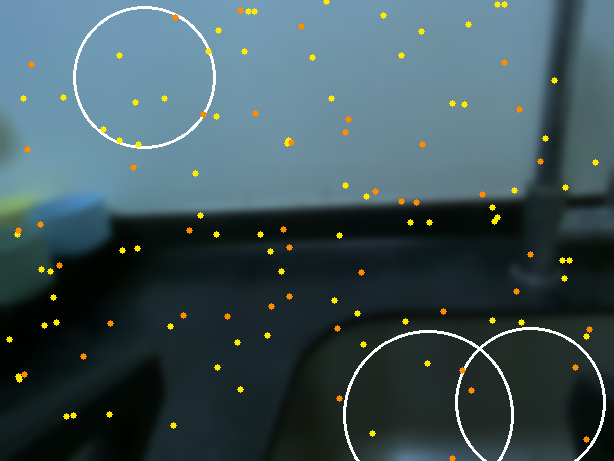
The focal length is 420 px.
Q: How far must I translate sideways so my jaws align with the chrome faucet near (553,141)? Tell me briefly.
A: Looks like 6in to the right.
